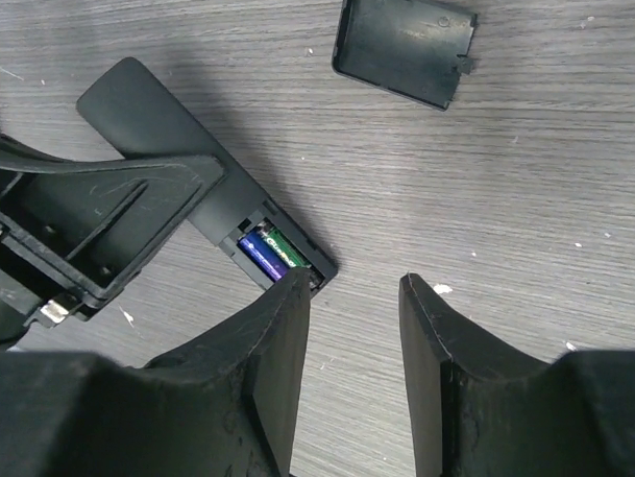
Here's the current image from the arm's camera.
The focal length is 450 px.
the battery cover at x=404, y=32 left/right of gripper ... right
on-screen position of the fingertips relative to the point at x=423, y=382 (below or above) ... above
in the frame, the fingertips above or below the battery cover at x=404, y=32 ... below
